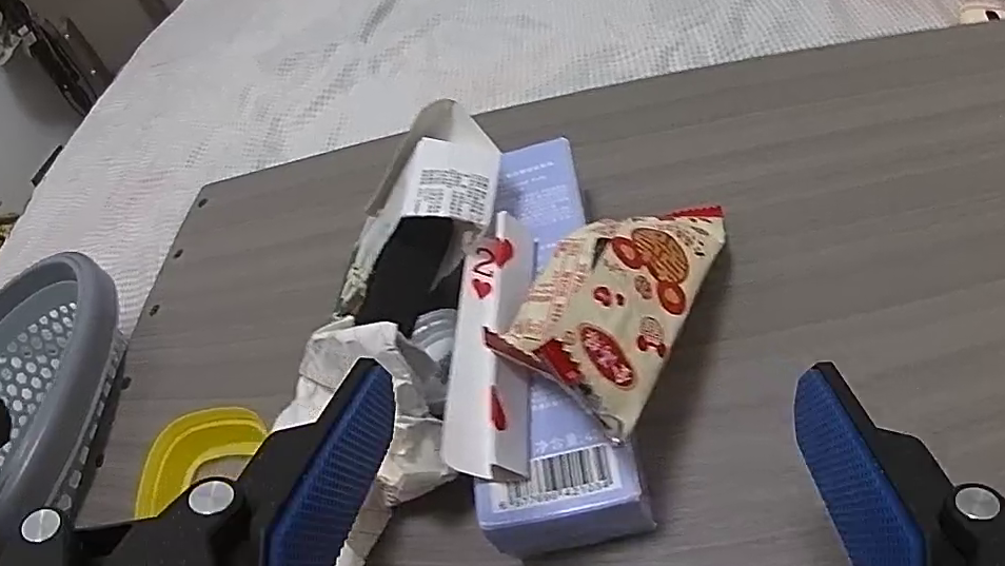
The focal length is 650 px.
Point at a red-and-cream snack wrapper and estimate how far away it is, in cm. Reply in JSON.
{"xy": [604, 315], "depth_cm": 16.2}
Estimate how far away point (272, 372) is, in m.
0.246
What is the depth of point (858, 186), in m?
0.243
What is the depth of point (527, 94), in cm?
52.3
